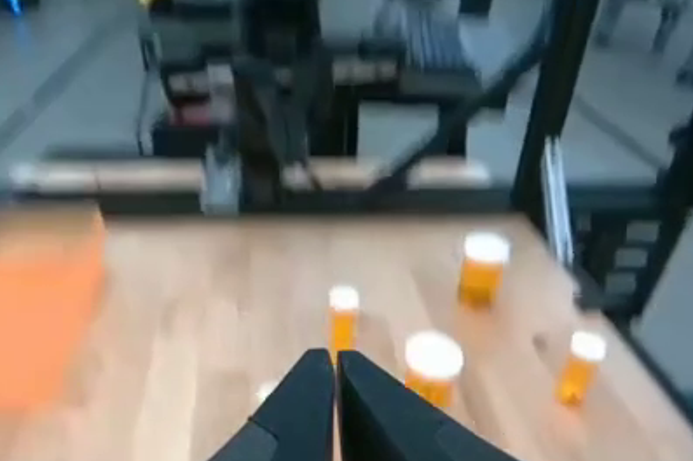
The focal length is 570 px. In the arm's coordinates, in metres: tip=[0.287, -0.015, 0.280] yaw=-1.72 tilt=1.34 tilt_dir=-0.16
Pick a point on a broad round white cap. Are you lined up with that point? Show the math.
Broad round white cap: at (587, 343)
Going straight down, the gripper lands: below the image
Offset right in the image ~ 0.244 m
Offset up in the image ~ 0.281 m
Image right, in the arm's axes = (cos(yaw), sin(yaw)) = (cos(-1.72), sin(-1.72)) = (-0.149, -0.989)
Image up, in the arm's axes = (-sin(yaw), cos(yaw)) = (0.989, -0.149)
Move = offset right * image right + offset up * image up = 0.244 * (-0.149, -0.989) + 0.281 * (0.989, -0.149) = (0.242, -0.283) m
New position = tip + move = (0.287, -0.015) + (0.242, -0.283) = (0.529, -0.298) m
Length of the move = sqrt(0.242**2 + (-0.283)**2) = 0.372 m
Lined up (within 0.02 m)? 0.372 >= 0.02, so no
